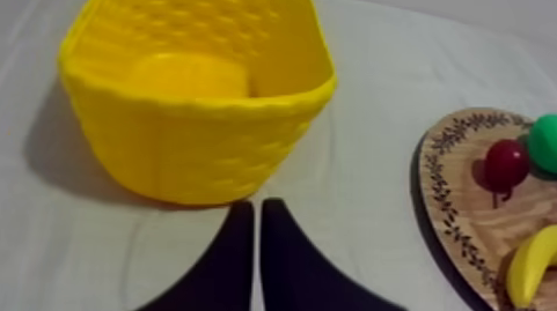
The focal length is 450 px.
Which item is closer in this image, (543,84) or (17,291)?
(17,291)

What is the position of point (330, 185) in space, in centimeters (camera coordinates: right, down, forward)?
(4.7, 2.7, 40.0)

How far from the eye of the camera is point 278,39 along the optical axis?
0.44 meters

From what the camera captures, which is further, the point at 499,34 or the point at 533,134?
the point at 499,34

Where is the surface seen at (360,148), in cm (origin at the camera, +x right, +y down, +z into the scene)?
(8.3, -0.7, 44.6)

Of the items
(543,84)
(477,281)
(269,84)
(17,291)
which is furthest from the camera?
(543,84)

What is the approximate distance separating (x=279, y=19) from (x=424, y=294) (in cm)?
29.1

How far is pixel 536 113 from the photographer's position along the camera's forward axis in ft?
1.89

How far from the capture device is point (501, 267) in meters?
0.35

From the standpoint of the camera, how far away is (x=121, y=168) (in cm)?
31.5

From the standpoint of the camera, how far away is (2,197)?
12.46 inches

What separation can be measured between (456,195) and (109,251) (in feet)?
1.03

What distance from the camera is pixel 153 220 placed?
1.102ft

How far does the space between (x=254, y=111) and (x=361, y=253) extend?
0.16 m

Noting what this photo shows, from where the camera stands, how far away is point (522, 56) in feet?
2.35

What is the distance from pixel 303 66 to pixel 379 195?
0.14 metres

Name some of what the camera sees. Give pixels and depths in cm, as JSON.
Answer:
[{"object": "banana", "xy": [551, 259], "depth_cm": 34.4}, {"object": "basket", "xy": [196, 75], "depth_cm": 46.0}, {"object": "board", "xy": [439, 202], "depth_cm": 39.3}]

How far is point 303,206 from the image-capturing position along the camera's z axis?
0.38m
